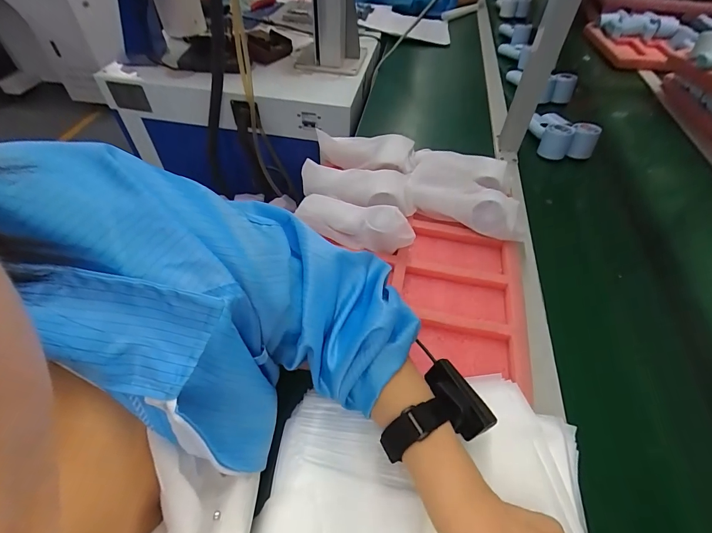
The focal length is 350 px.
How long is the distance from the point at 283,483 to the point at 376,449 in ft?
0.298

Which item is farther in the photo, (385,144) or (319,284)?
(385,144)

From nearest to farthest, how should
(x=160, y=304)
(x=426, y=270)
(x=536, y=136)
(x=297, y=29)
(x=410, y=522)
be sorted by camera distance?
(x=160, y=304)
(x=410, y=522)
(x=426, y=270)
(x=536, y=136)
(x=297, y=29)

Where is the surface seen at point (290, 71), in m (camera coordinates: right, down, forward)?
(-0.156, -0.465, 0.843)

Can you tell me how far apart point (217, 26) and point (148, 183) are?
81.0cm

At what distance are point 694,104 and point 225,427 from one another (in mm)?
1101

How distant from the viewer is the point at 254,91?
809 mm

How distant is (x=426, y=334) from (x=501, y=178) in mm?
292

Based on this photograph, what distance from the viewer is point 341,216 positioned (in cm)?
51.7

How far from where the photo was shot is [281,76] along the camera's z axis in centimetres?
81.7

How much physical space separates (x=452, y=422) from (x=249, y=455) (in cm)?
17.4

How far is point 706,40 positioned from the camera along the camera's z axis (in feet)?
2.353

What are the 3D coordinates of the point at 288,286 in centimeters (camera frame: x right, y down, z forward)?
(-5.5, 1.6, 28.5)

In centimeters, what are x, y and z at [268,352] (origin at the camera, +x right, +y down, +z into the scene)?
(-7.8, 7.6, 31.3)

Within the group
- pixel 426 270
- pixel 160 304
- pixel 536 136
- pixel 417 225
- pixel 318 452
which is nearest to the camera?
pixel 160 304

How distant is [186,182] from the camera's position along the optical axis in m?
0.245

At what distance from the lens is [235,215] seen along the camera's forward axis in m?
0.264

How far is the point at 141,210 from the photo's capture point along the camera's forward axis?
0.653ft

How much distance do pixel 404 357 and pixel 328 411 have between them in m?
0.114

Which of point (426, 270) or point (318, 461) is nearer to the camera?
point (318, 461)

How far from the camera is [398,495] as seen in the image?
0.317 metres

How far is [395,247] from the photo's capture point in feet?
1.646

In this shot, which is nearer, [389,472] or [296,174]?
[389,472]
